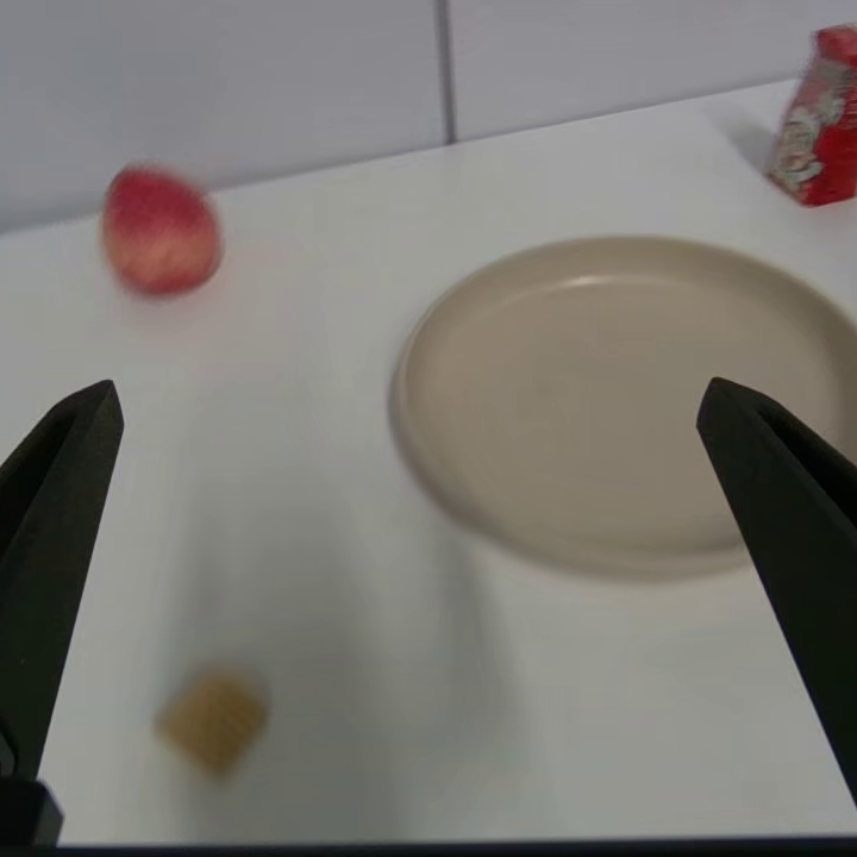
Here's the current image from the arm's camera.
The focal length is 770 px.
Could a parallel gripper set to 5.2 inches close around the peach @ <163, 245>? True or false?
True.

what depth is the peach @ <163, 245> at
Roughly 18.2 inches.

